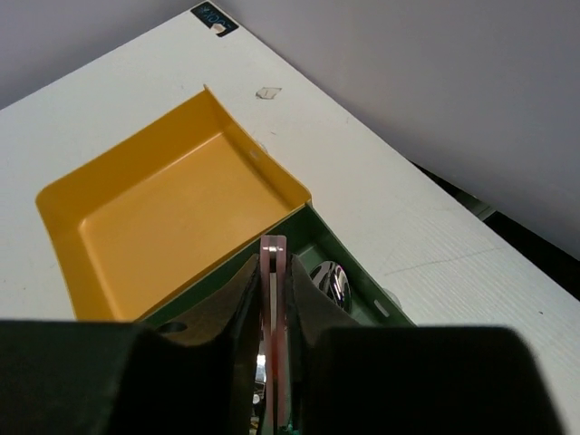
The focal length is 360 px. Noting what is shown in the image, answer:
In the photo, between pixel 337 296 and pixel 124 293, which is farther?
pixel 124 293

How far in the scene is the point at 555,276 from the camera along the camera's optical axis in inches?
11.34

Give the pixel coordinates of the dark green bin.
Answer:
(358,288)

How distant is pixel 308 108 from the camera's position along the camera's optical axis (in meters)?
0.415

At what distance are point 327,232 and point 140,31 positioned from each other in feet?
1.791

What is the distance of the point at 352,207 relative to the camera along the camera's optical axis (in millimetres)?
340

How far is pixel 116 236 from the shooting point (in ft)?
1.204

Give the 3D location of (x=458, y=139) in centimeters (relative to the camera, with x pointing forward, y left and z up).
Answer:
(30.4, -14.5, 7.2)

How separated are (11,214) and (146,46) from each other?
1.016ft

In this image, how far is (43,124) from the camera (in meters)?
0.487

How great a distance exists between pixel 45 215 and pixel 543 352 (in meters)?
0.434

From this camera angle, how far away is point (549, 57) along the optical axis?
0.202m

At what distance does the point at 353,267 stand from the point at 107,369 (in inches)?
9.02

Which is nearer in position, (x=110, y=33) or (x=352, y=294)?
(x=352, y=294)

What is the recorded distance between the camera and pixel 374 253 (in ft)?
1.025

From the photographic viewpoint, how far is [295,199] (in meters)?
0.314

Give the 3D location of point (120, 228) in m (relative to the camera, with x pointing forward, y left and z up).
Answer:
(0.371, 0.179, -0.006)

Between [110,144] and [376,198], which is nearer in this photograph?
[376,198]
